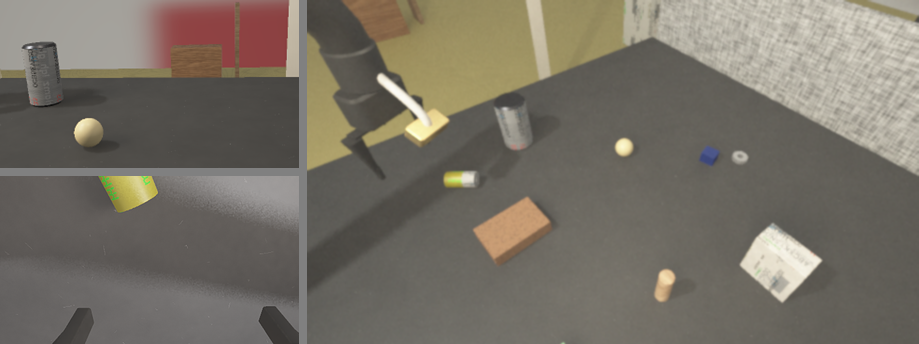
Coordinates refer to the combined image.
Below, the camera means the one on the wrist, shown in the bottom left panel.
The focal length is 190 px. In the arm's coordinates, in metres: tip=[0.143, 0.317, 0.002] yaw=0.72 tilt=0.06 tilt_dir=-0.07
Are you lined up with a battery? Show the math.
Battery: at (124, 178)
Where the gripper would land: (168, 258)
Error right in the image ≈ -0.029 m
Error up in the image ≈ 0.071 m
Image right, in the arm's axes = (cos(yaw), sin(yaw)) = (cos(0.72), sin(0.72)) = (0.752, 0.659)
Image up, in the arm's axes = (-sin(yaw), cos(yaw)) = (-0.659, 0.752)
Move = error right × image right + error up × image up = -0.029 × (0.752, 0.659) + 0.071 × (-0.659, 0.752) = (-0.069, 0.034) m
Goal = tip + move = (0.143, 0.317) + (-0.069, 0.034) = (0.074, 0.351) m
Distance to move = √((-0.069)² + 0.034²) = 0.077 m
Lined up (within 0.02 m)? 0.077 ≥ 0.02, so no
